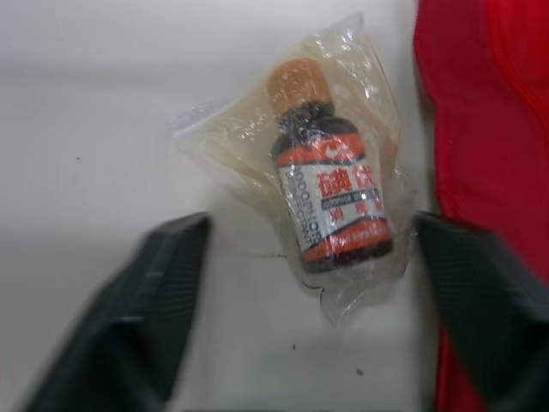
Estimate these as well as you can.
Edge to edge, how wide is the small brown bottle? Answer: Around 0.025 metres.
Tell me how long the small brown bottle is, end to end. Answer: Around 0.062 metres.
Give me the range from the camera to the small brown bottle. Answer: Around 0.088 metres.
